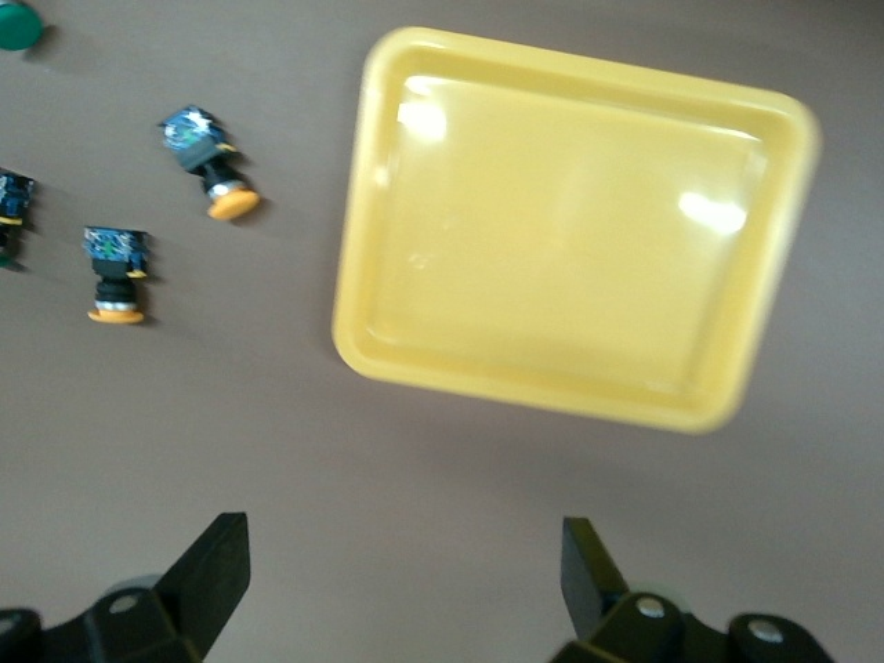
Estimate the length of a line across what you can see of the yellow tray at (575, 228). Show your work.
Physical span ≈ 26.9 cm
Edge pixels: (538, 406), (600, 61)
Span in the image = sqrt((600 - 538)^2 + (406 - 61)^2) = 351 px
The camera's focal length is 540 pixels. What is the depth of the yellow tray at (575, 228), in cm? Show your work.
Distance = focal length * physical span / span in the image = 540 * 26.9 / 351 = 41.4 cm
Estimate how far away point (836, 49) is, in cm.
40.2
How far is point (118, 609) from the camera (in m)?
0.10
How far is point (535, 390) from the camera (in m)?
0.45
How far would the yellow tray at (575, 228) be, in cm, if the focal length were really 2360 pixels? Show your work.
Distance = focal length * physical span / span in the image = 2360 * 26.9 / 351 = 180.9 cm
